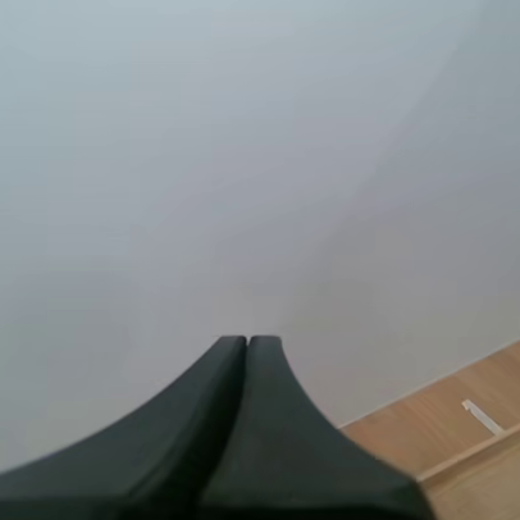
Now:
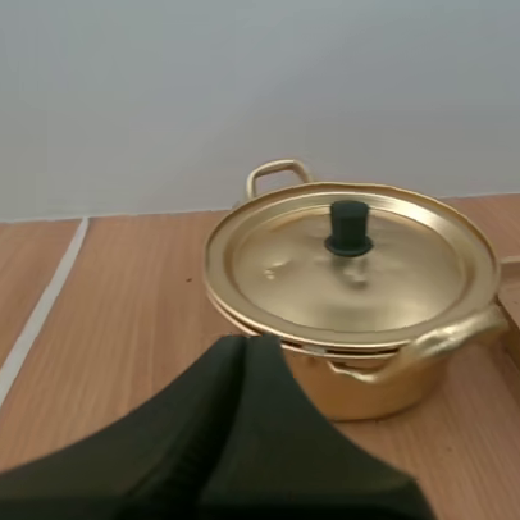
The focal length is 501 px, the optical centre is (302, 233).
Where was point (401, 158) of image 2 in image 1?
[337, 395]
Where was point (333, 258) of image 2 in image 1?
out of view
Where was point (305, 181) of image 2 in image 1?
hidden
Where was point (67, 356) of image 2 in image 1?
out of view
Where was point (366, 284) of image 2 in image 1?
out of view
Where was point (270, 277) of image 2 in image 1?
out of view
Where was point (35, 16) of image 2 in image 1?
[47, 410]
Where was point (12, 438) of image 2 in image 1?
out of view
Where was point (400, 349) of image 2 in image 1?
out of view
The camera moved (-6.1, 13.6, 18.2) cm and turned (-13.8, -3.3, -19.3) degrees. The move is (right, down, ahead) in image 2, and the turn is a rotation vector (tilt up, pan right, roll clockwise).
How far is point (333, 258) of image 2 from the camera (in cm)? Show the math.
In image 1: out of view, so can't triangulate
Depth by eye ≈ 27.7 cm
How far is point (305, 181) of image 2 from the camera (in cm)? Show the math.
In image 1: hidden, so can't triangulate
Depth by eye ≈ 37.5 cm
